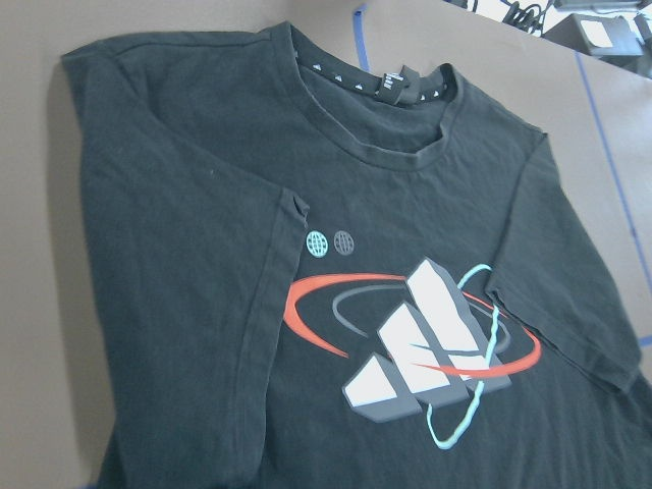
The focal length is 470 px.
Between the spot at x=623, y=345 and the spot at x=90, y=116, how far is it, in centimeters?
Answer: 49.5
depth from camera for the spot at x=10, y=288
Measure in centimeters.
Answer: 23.4
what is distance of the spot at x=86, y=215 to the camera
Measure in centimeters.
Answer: 25.9
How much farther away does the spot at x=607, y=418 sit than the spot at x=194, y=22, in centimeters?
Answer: 11.3
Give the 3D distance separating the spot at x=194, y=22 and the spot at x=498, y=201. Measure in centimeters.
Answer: 31.3
